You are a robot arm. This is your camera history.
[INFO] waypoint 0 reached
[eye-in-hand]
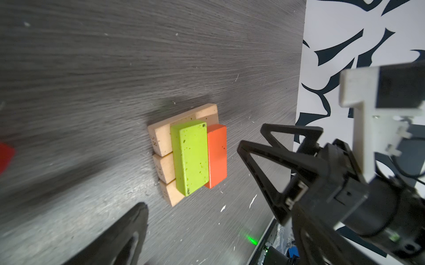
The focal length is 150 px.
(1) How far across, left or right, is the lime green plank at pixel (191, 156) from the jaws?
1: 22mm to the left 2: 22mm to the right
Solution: 1
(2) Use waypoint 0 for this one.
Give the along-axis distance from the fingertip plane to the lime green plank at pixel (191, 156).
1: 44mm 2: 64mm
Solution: 1
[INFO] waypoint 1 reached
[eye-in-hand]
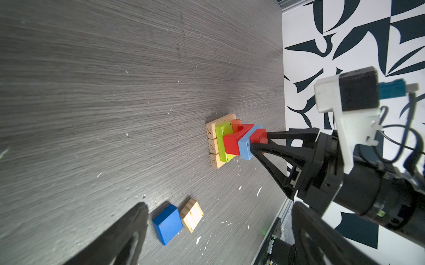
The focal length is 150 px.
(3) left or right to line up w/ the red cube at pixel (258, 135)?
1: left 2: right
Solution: 2
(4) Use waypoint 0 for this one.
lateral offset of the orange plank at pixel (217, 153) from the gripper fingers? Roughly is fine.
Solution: 1mm to the right
